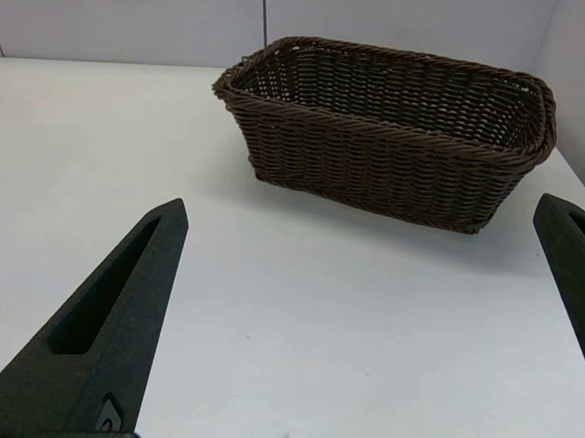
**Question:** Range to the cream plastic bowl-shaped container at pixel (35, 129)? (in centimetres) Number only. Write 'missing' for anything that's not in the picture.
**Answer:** missing

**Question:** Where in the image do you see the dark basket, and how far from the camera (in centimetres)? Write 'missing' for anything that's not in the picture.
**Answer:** (387, 135), 34.7 centimeters

